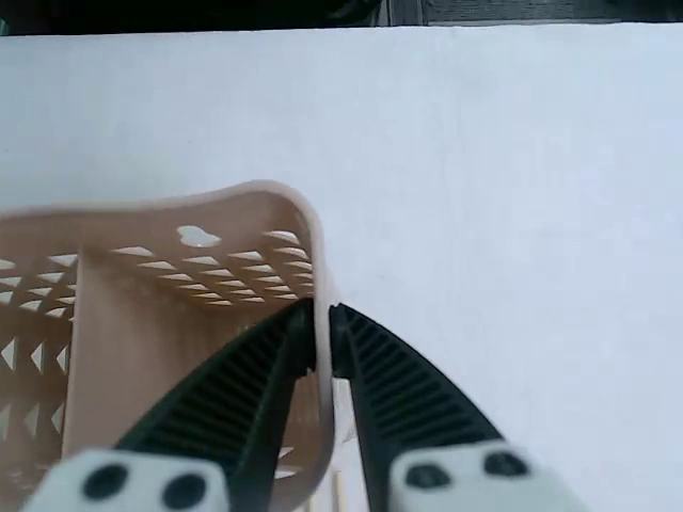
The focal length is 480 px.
- distance camera to the spot at (433, 229): 0.301m
- distance camera to the spot at (520, 291): 0.291m
- distance camera to the spot at (635, 112): 0.325m
- distance camera to the spot at (132, 95): 0.326m
- distance camera to the spot at (585, 398): 0.274m
- distance camera to the spot at (254, 354): 0.111m
